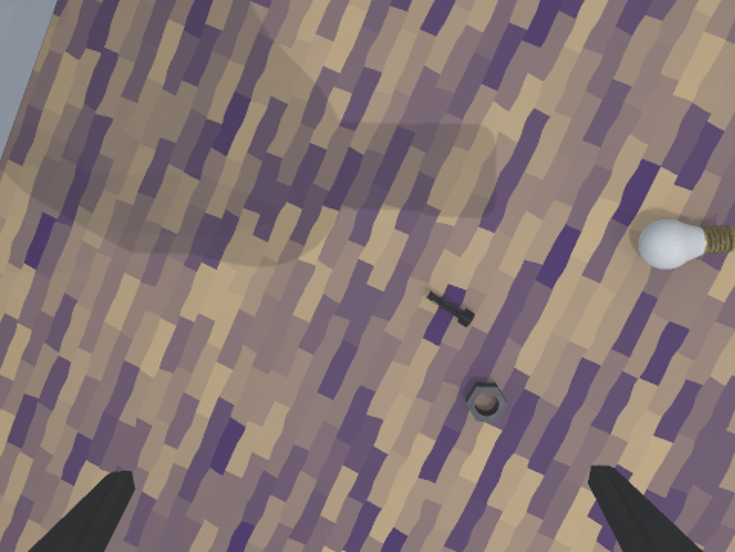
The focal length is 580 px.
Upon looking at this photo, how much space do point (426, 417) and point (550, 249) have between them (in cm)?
9.8

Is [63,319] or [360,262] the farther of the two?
[63,319]

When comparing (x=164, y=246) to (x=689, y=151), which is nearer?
(x=689, y=151)

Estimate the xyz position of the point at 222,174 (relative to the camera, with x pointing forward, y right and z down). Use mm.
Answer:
(280, -70, -49)

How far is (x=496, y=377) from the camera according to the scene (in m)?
0.270

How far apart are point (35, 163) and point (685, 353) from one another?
1.060ft

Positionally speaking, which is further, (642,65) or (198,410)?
(198,410)

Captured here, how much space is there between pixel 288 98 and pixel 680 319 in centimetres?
20.5

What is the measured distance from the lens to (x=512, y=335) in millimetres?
268

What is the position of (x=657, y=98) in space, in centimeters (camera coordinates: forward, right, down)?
(25.1, 12.6, -7.7)

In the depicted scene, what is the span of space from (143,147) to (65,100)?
0.047 m

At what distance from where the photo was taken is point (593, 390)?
0.870ft

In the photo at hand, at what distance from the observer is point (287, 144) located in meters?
0.274

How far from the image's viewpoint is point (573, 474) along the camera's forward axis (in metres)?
0.269

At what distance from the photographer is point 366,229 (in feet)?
0.895

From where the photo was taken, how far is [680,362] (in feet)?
0.850

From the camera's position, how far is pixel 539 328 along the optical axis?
0.266 m
